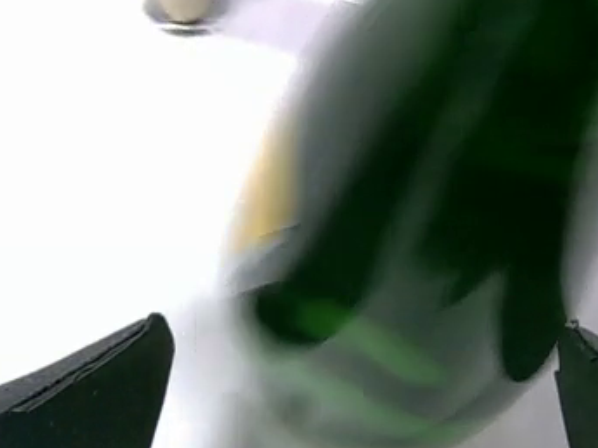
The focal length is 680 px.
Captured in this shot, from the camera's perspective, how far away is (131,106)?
0.774 ft

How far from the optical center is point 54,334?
0.203m

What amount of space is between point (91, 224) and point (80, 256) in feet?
0.034

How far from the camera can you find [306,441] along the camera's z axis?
0.190 metres

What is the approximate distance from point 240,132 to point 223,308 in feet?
0.203

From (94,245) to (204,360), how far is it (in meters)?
0.049

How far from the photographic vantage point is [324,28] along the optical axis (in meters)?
0.257

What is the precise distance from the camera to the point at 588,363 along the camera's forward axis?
0.120 m

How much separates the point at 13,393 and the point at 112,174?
0.128 m

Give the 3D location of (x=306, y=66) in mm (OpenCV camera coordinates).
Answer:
(4, -56, 249)

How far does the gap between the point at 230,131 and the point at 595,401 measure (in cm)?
15.4

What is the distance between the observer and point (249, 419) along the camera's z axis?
0.195m

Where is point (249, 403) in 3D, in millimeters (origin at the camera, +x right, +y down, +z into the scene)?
(-14, 52, 197)

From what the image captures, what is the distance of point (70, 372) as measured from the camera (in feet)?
0.372

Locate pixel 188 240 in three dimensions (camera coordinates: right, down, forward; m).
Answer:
(-0.033, 0.005, 0.218)

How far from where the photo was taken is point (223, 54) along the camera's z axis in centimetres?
24.6

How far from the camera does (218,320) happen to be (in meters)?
0.207
